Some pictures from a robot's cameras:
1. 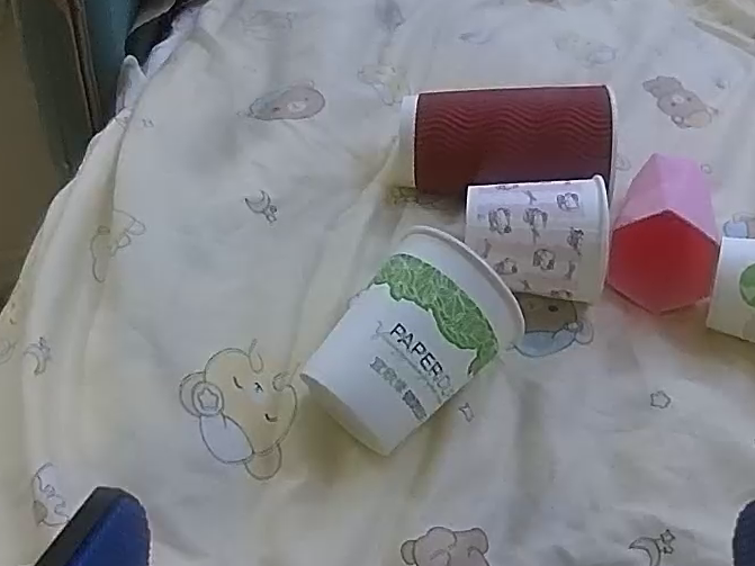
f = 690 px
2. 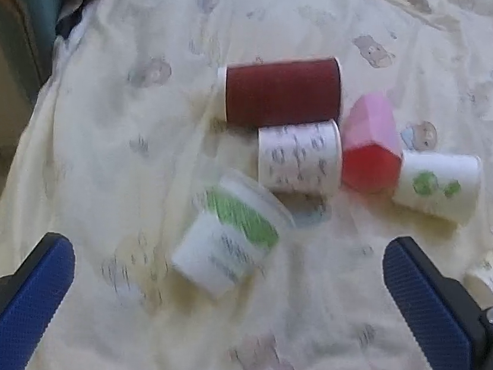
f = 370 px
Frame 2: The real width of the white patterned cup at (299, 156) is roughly 3 inches.
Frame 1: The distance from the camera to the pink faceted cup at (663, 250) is 14 inches.
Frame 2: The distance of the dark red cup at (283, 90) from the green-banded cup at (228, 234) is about 7 inches.
